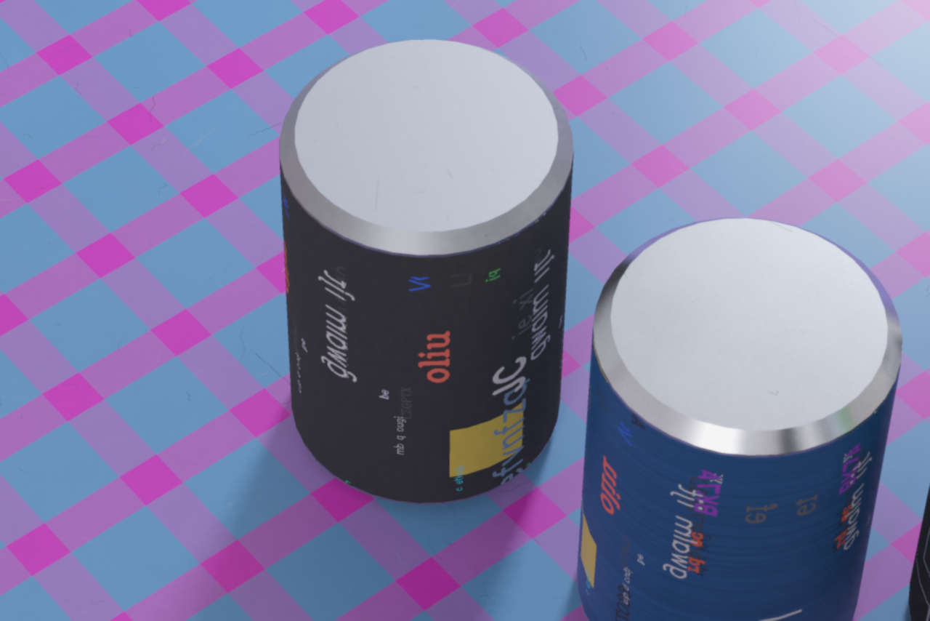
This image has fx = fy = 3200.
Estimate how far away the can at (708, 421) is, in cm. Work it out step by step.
Actual size ≈ 7.3 cm
Endpoints: (587, 413), (887, 433)
Apparent size = √((887 − 587)² + (433 − 413)²) = 301 px
Distance = focal length × actual size / apparent size = 3200 × 7.3 / 301 = 77.6 cm
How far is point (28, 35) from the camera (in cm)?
97.7
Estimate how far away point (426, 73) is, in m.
0.816
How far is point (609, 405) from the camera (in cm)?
76.2
